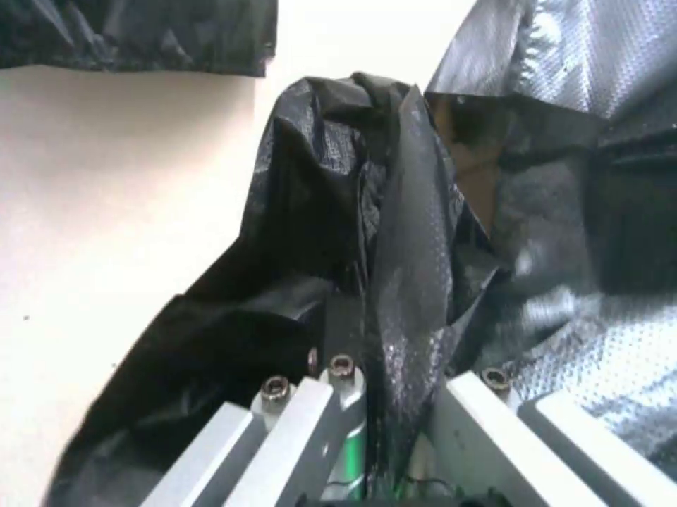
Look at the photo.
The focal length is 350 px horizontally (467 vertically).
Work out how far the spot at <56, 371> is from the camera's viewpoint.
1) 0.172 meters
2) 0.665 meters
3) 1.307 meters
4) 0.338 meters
4
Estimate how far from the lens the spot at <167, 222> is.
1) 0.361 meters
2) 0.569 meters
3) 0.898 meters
1
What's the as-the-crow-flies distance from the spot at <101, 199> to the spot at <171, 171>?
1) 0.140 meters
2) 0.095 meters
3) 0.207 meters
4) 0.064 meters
4
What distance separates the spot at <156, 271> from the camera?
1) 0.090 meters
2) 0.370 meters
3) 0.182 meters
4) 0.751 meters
2
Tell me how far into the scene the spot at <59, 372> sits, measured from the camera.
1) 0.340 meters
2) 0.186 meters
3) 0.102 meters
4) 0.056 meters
1
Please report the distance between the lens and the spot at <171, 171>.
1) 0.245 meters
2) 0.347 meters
2
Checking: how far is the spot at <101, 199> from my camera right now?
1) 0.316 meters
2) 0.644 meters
1
